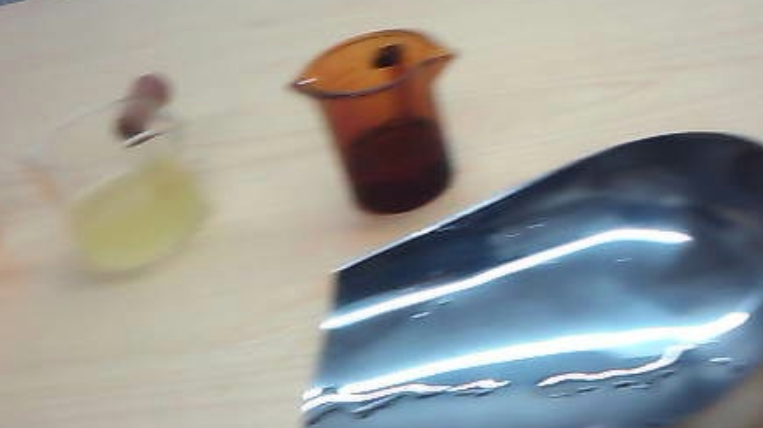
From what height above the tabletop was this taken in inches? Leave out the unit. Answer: 7.7
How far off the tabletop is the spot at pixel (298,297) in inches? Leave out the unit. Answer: 0.0
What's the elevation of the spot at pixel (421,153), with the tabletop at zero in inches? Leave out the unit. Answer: 1.0
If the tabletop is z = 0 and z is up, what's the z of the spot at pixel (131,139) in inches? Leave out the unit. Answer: 1.4
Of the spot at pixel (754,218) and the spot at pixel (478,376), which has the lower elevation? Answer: spot at pixel (478,376)
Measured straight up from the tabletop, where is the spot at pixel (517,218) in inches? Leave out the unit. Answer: 1.2
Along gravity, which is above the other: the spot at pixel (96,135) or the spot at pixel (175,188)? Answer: spot at pixel (96,135)
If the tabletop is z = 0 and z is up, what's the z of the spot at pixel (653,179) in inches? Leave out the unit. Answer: 1.5
